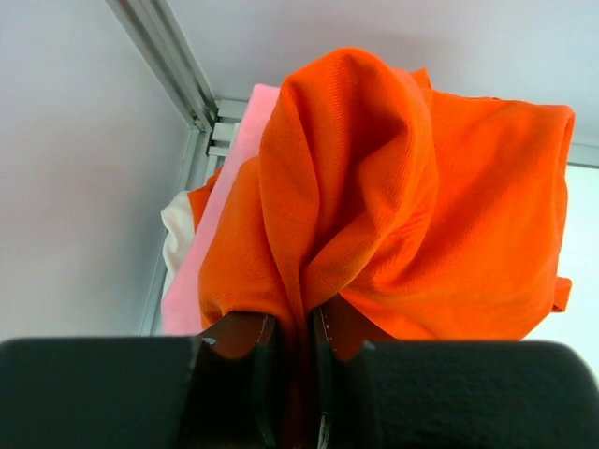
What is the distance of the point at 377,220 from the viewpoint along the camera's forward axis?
9.9 centimetres

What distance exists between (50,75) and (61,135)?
1.46 inches

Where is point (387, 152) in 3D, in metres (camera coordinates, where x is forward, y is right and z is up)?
(0.102, 0.024, 0.022)

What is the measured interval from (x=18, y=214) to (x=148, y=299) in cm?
20.4

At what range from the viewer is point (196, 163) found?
1.430ft

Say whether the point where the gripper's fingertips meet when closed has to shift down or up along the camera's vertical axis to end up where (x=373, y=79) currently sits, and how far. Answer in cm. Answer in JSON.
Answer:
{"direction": "up", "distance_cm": 5.9}

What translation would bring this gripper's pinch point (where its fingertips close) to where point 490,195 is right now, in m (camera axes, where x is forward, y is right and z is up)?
(0.011, 0.085, 0.032)

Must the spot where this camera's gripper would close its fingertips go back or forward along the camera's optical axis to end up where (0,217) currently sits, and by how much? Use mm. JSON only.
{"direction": "forward", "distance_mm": 58}

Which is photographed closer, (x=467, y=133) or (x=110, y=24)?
(x=467, y=133)

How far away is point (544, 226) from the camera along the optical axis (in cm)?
17.0

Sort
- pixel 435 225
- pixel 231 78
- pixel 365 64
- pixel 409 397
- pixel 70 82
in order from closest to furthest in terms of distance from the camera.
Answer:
pixel 409 397 → pixel 365 64 → pixel 435 225 → pixel 70 82 → pixel 231 78

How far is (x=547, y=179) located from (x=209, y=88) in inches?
13.88

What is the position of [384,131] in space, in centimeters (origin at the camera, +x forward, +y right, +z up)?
(10.4, 2.3, 2.8)

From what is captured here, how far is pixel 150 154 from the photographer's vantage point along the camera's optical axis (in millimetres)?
363

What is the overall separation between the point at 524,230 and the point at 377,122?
107 millimetres

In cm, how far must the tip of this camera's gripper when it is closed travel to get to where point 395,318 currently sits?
4.5

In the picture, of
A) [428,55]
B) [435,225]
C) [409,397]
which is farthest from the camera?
[428,55]

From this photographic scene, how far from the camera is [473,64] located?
0.305 m

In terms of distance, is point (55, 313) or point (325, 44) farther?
point (325, 44)

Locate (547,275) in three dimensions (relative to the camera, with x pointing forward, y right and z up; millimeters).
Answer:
(179, 121, -22)

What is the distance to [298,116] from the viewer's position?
0.101m

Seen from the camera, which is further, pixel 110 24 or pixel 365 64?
pixel 110 24

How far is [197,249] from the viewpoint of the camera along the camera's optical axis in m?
0.286

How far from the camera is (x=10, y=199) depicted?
0.212m

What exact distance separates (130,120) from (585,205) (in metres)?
0.438

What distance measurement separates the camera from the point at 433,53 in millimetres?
303

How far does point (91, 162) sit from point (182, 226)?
3.49 inches
